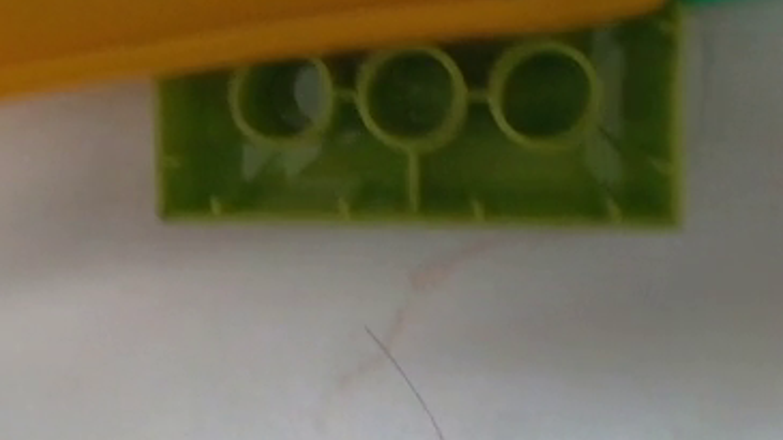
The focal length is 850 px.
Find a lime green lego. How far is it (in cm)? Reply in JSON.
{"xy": [530, 129], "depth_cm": 10.3}
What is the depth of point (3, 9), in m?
0.086
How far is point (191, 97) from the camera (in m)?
0.105
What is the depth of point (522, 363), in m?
0.125
